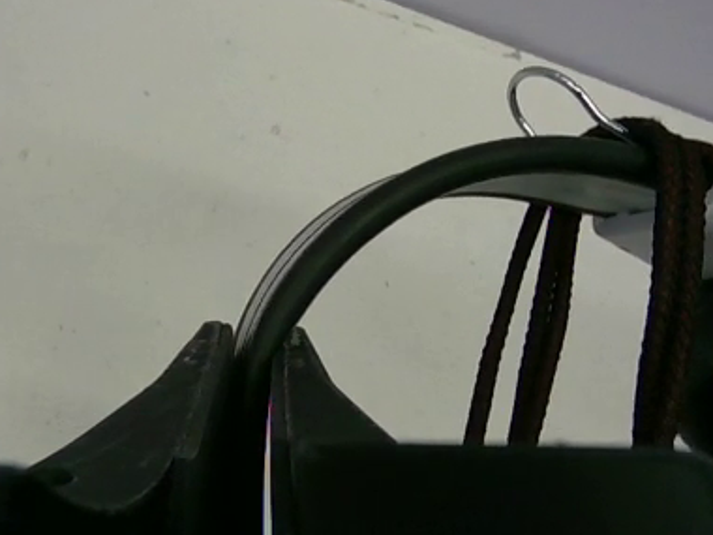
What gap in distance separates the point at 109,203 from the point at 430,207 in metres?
0.237

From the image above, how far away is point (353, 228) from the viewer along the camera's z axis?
0.439 ft

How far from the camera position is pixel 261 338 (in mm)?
126

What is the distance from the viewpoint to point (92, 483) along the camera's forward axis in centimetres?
7.1

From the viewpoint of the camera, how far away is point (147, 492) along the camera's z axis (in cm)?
6.3

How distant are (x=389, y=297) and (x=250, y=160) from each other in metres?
0.140

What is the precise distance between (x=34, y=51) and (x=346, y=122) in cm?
23.5

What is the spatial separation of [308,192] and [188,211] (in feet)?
0.295

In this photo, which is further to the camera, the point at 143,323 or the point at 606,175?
the point at 143,323

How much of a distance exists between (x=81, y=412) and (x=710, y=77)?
1.902 feet

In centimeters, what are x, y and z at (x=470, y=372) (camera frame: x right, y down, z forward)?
(7.9, 7.4, 52.7)

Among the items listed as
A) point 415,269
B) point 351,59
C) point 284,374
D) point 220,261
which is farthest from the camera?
point 351,59

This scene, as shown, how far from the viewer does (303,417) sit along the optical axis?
0.094 m

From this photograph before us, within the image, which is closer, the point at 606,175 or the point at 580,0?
the point at 606,175

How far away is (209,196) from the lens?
1.664 feet

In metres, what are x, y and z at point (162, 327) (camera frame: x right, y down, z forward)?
(-0.125, 0.039, 0.464)

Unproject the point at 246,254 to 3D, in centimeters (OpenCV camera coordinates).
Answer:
(-7.6, -0.9, 50.2)

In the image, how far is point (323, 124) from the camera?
560mm

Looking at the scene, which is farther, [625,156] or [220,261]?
[220,261]

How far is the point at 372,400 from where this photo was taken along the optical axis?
49.6 centimetres

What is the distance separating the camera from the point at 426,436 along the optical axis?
1.641 feet

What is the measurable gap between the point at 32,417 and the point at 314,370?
36.3cm

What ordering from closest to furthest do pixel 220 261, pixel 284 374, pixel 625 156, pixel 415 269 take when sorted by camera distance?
pixel 284 374
pixel 625 156
pixel 220 261
pixel 415 269
